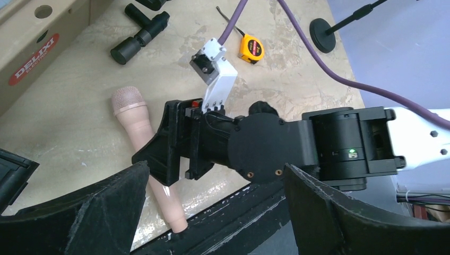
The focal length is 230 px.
The remaining forward travel before the fingers are even with the pink microphone at (128,103) is sixteen centimetres.
The horizontal offset in the image from the tool tip to the pink microphone at (128,103) is thirteen centimetres to the left.
